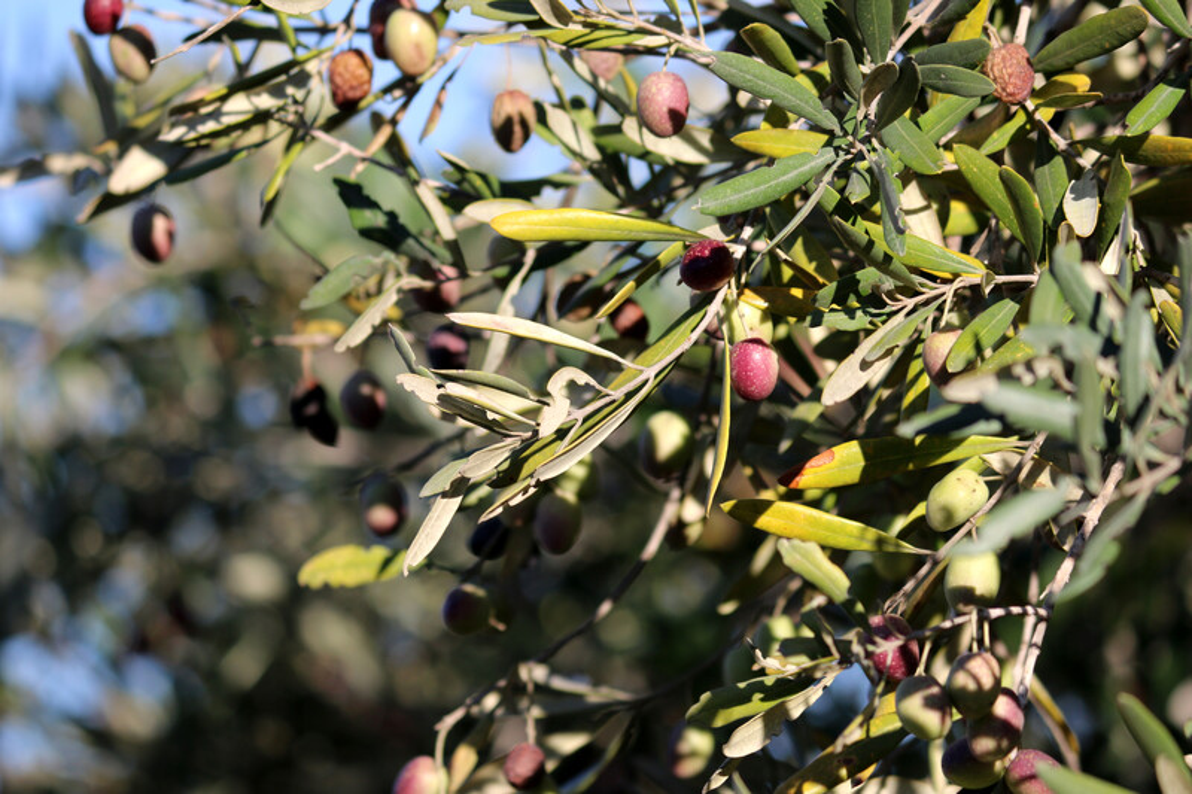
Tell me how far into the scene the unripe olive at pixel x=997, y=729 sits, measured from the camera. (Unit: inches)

About 16.2 inches.

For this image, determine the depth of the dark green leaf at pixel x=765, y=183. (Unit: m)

About 0.419 metres.

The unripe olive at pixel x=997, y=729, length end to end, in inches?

About 0.7 inches.

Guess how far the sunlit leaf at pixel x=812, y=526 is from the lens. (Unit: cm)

About 44.1 centimetres.

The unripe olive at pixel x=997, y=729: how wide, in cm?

About 1.3 centimetres.

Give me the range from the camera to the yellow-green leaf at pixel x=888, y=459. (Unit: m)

About 0.437 metres.

